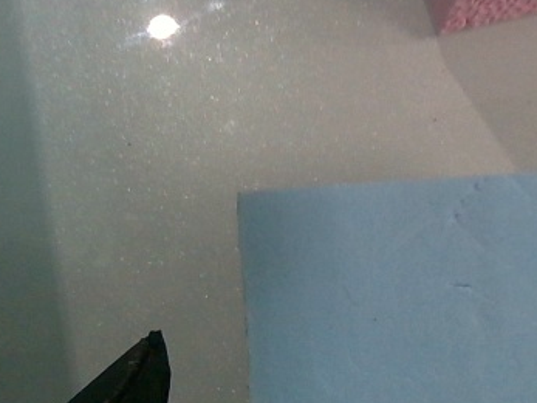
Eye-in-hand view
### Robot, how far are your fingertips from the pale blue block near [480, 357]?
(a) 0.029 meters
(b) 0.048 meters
a

